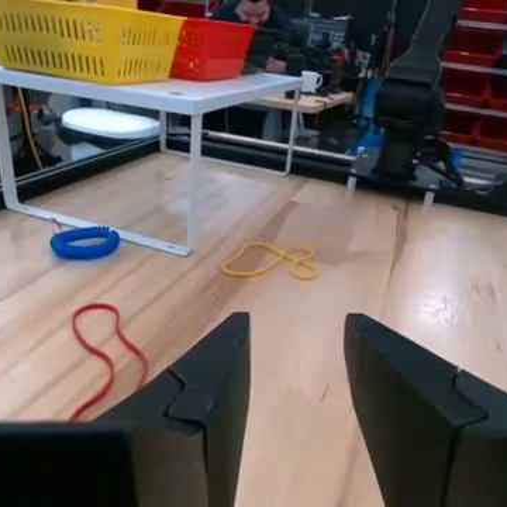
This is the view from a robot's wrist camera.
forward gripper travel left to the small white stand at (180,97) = 27.8 centimetres.
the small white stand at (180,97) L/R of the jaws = Left.
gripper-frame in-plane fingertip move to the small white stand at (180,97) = 7.2 centimetres to the left, 5.1 centimetres up.
